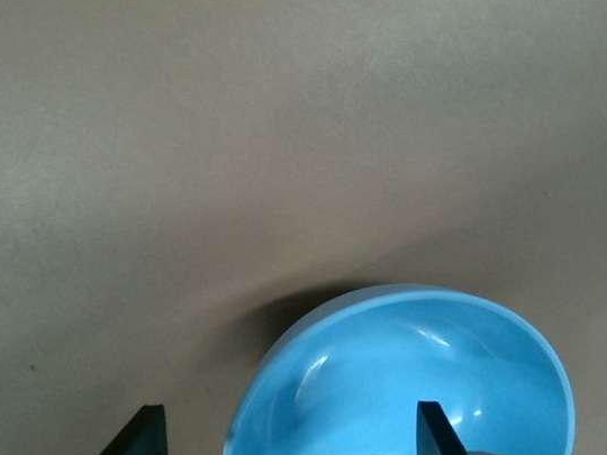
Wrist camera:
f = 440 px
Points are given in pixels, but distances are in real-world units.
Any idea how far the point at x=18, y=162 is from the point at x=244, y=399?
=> roughly 13cm
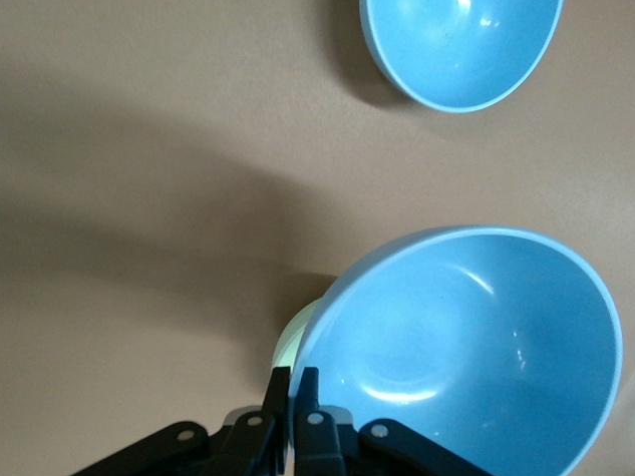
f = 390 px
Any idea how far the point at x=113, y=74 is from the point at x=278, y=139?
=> roughly 11cm
